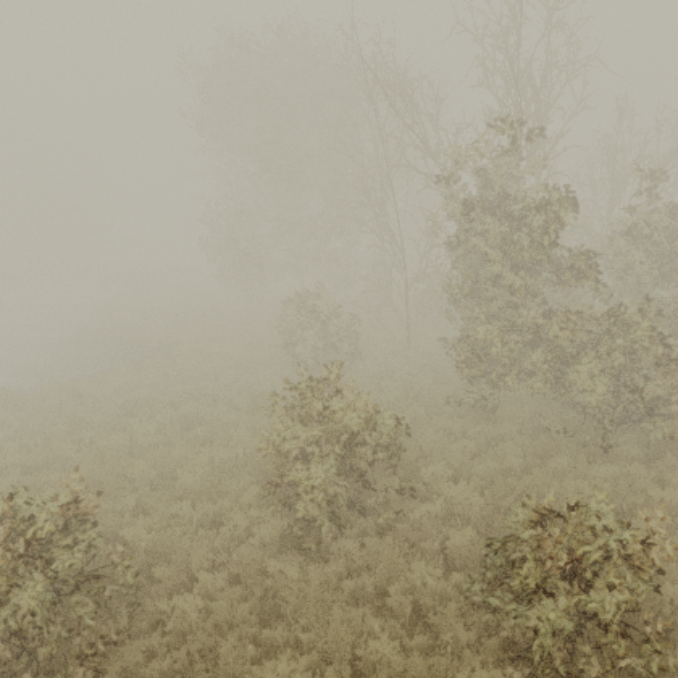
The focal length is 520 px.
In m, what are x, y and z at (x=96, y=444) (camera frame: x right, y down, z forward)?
(-5.48, 2.49, 12.21)

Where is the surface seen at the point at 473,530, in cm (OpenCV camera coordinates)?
(200, 283, 720)

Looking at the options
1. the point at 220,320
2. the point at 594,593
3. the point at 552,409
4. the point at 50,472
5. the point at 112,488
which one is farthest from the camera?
the point at 220,320

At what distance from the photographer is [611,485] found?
8.59m

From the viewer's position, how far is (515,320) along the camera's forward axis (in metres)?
11.2

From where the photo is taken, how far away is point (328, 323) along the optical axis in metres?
17.9

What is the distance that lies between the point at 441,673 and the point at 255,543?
11.5ft

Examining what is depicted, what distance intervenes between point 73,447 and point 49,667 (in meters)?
6.76

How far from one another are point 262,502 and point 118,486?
302 cm

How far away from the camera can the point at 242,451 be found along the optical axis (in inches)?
432

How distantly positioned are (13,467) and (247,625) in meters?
7.70

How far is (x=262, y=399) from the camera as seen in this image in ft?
45.0

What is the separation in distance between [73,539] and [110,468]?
15.6 ft

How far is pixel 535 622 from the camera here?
4.22m

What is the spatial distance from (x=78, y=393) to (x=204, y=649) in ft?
46.0

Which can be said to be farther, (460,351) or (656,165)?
(656,165)

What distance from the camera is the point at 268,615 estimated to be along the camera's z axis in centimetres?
661

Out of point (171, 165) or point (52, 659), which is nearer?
point (52, 659)

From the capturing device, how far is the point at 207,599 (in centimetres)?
686

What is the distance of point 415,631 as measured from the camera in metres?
5.77

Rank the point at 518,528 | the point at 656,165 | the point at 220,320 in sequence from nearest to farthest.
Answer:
1. the point at 518,528
2. the point at 656,165
3. the point at 220,320

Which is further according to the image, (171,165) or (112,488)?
(171,165)
